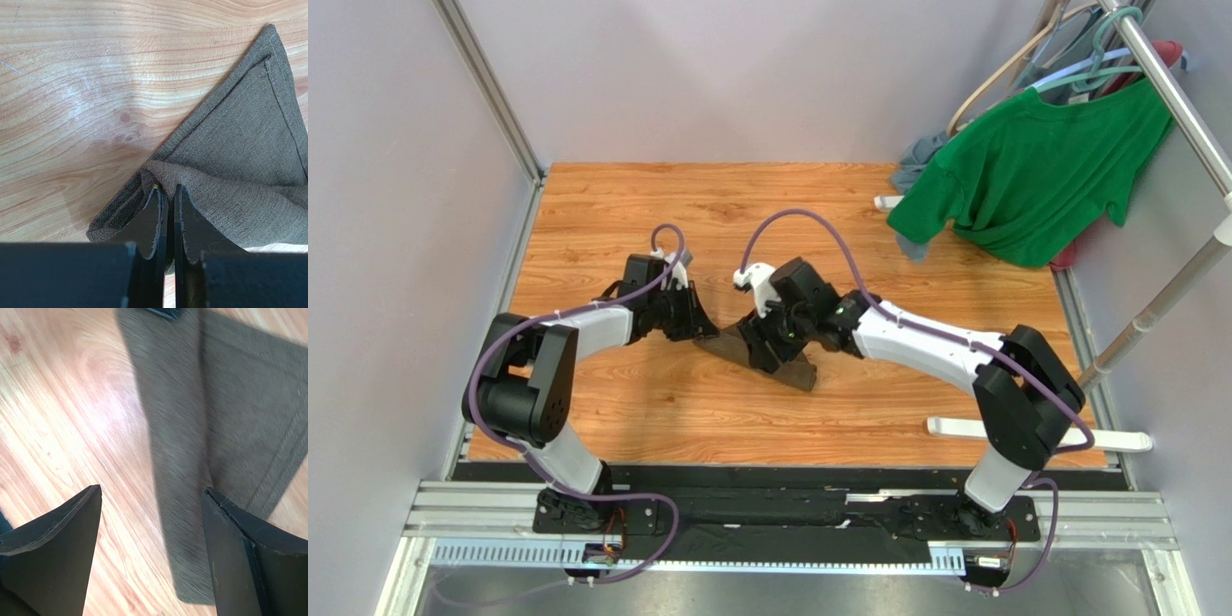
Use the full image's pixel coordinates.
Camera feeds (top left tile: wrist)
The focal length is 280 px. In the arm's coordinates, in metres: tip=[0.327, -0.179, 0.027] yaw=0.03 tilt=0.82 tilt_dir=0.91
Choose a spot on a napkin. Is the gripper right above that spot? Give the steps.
Napkin: pixel (256, 141)
Where the gripper would land: (153, 180)
Offset right in the image ≈ 0.087 m
Offset up in the image ≈ 0.013 m
Image right, in the arm's axes = (cos(yaw), sin(yaw)) = (cos(0.03), sin(0.03)) = (1.000, 0.030)
Image up, in the arm's axes = (-sin(yaw), cos(yaw)) = (-0.030, 1.000)
Move = offset right × image right + offset up × image up = 0.087 × (1.000, 0.030) + 0.013 × (-0.030, 1.000) = (0.087, 0.016) m
Target = tip + move = (0.327, -0.179) + (0.087, 0.016) = (0.414, -0.163) m
Distance to move = √(0.087² + 0.016²) = 0.088 m
Lined up (within 0.02 m)? 0.088 ≥ 0.02, so no
